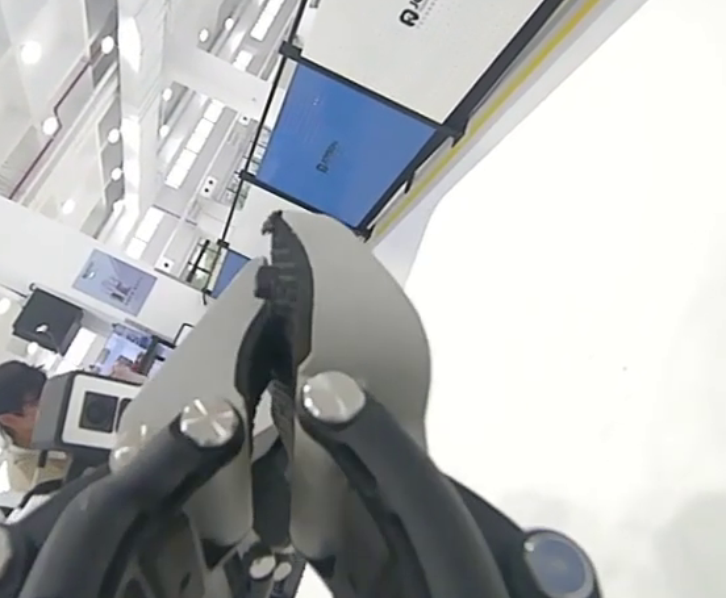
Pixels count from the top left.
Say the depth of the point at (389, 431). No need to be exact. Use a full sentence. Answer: The estimated depth of the point at (389, 431) from the camera is 3 inches.
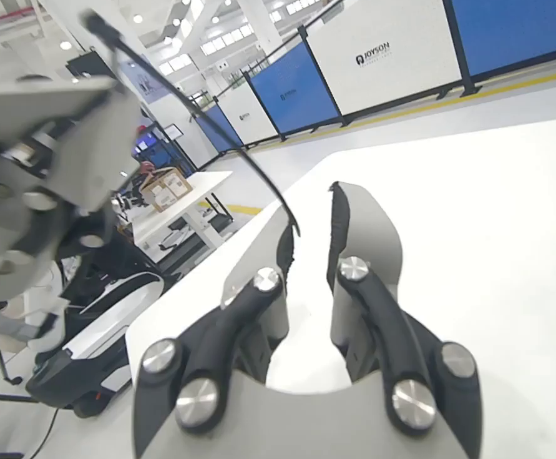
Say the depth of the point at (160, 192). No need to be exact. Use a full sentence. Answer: The estimated depth of the point at (160, 192) from the camera is 68 inches.
